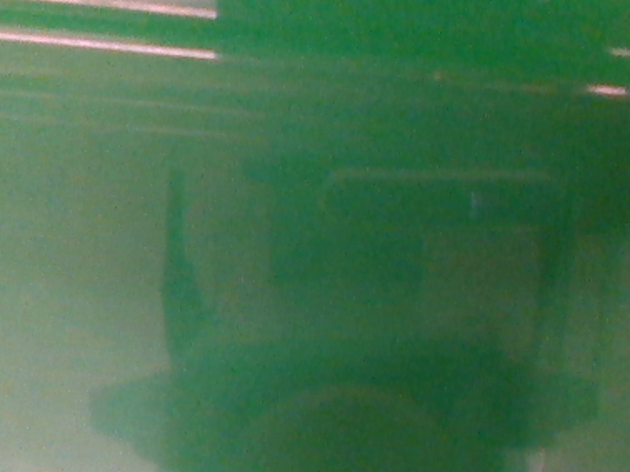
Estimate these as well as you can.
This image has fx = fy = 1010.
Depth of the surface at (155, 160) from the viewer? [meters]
0.18 m
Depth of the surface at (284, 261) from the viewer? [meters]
0.18 m
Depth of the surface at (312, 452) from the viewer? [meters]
0.18 m
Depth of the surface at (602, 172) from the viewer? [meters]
0.18 m
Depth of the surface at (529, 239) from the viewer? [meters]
0.18 m
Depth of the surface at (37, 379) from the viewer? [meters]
0.18 m
